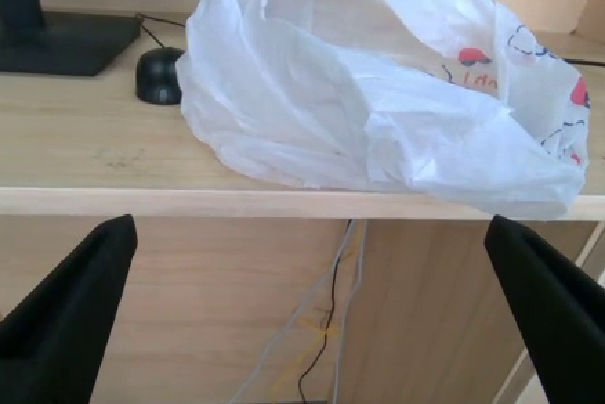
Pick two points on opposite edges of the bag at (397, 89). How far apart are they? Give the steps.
True span ≈ 29.8 cm
Endpoints: (180, 58), (589, 117)
Span in the image = sqrt((589 - 180)^2 + (117 - 58)^2) = 413 px
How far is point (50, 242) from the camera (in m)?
0.831
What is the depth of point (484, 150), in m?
0.183
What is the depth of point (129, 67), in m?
0.435
